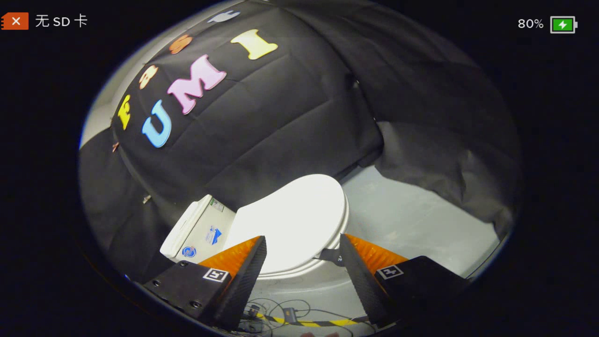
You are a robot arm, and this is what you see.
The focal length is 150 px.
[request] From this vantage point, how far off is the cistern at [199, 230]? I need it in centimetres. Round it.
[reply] 39cm from the camera.
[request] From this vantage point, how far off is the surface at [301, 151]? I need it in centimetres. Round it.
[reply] 92cm from the camera.
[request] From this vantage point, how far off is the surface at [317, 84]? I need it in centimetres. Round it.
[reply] 72cm from the camera.
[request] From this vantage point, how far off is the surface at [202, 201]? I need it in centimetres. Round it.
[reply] 52cm from the camera.
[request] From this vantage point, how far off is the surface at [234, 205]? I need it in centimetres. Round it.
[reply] 106cm from the camera.
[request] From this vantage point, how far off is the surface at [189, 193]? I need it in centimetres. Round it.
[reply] 94cm from the camera.
